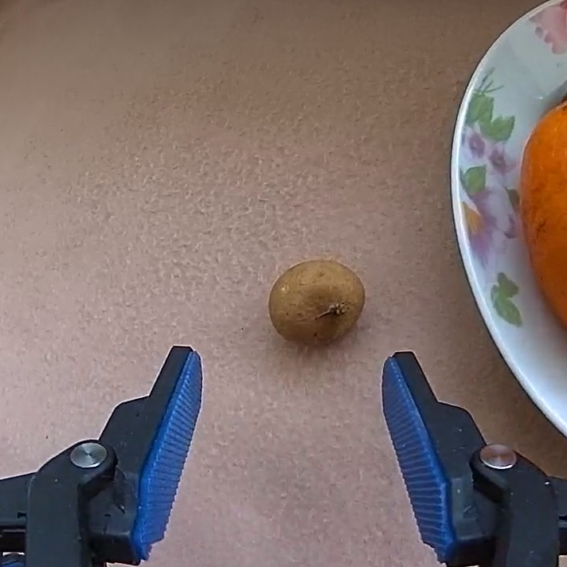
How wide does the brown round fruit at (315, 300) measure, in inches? 1
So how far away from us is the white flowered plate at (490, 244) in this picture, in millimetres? 119
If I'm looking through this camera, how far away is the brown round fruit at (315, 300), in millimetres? 132
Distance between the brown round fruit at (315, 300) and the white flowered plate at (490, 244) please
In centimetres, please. 5
